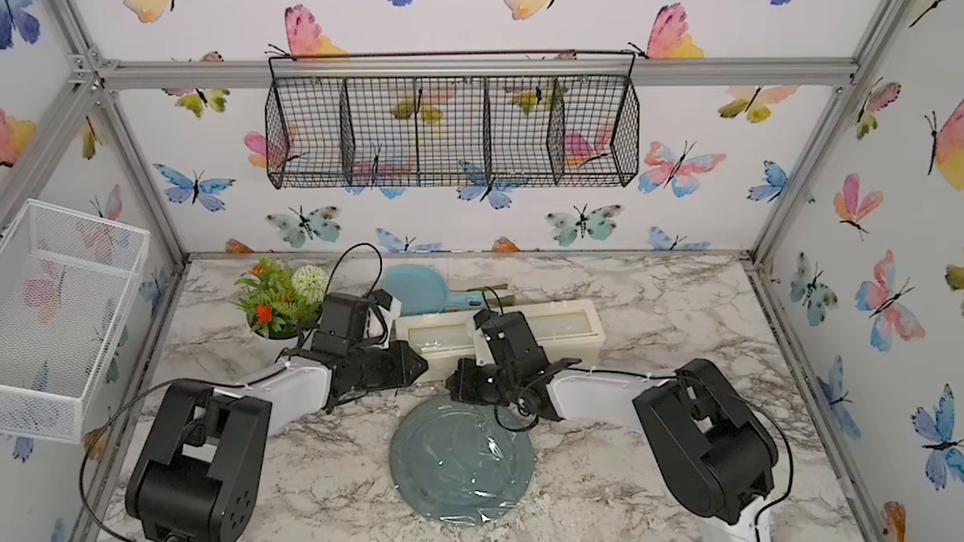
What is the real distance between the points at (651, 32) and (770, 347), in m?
0.58
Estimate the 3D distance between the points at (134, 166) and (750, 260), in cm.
118.9
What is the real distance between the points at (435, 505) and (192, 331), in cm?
55.7
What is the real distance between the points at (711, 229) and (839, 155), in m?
0.25
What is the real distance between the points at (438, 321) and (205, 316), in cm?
45.7
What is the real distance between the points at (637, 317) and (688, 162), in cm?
29.5
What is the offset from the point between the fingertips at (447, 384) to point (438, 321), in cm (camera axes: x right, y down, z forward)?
-1.5, -10.5, 1.0
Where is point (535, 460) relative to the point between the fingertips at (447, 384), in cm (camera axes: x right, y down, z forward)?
13.5, 11.0, -6.8
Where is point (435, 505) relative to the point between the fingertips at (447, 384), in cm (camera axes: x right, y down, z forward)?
-1.8, 16.1, -13.0
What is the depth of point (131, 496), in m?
0.52
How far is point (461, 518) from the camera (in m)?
0.87
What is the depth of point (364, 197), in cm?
116.1
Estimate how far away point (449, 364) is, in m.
0.98
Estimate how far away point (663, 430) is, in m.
0.57
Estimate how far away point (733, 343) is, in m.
1.10
